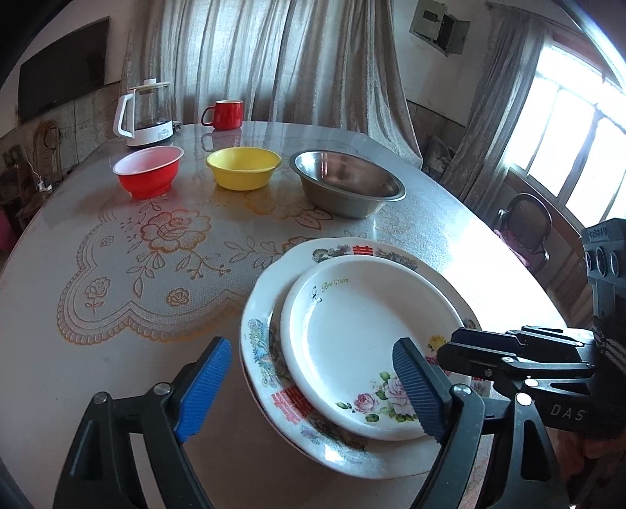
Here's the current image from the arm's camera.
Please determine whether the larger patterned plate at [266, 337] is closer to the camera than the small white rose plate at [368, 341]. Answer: yep
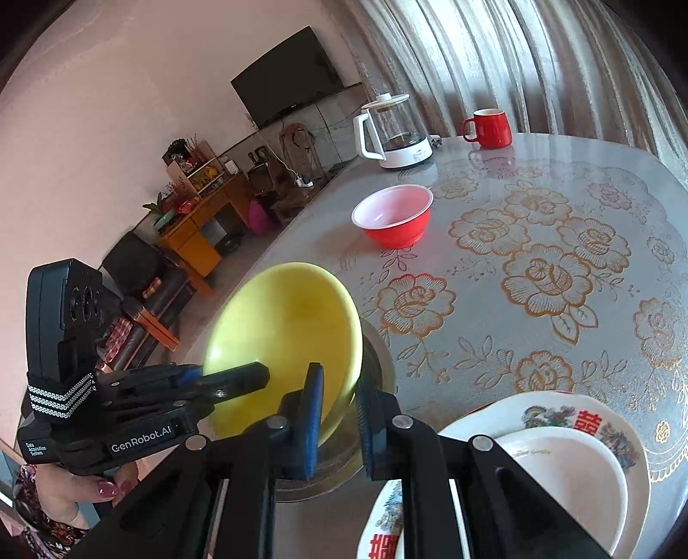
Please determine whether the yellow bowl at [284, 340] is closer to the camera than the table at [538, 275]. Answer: yep
